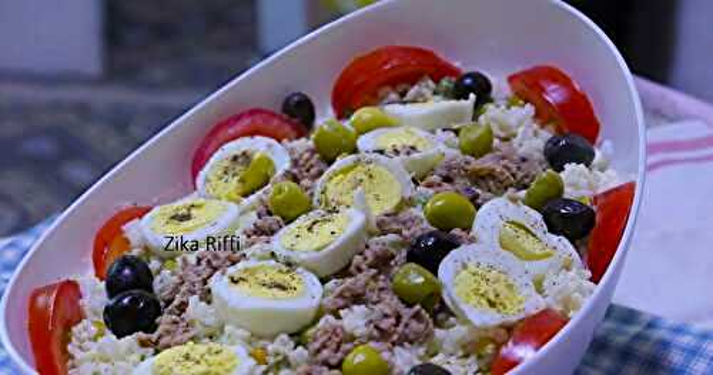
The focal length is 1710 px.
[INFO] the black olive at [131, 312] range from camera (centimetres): 71.4
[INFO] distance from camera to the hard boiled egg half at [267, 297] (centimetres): 69.9
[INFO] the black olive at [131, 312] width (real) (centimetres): 1.7
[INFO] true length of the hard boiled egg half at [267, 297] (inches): 1.7
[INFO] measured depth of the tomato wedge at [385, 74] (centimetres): 88.9
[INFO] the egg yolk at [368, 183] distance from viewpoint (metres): 0.780
